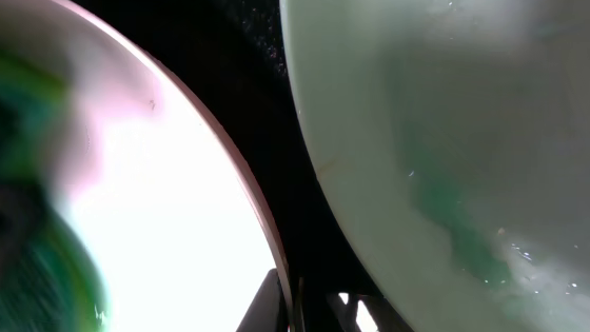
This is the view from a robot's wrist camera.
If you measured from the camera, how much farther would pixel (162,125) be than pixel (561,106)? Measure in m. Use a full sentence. Seen from the camera, pixel (162,125) lies further off than pixel (561,106) by about 0.032m.
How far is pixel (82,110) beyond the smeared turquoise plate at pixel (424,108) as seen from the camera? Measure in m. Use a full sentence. The distance from the camera to pixel (82,110) minus the distance to the smeared turquoise plate at pixel (424,108) comes out to 0.033m.
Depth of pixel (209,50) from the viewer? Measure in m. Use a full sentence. The photo places pixel (209,50) at a depth of 0.091m.
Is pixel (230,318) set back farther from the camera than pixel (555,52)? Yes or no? yes
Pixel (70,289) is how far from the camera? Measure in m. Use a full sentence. Pixel (70,289) appears at a camera distance of 0.122m.
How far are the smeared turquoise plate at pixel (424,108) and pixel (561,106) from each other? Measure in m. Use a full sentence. The real-world distance between the smeared turquoise plate at pixel (424,108) and pixel (561,106) is approximately 0.024m.
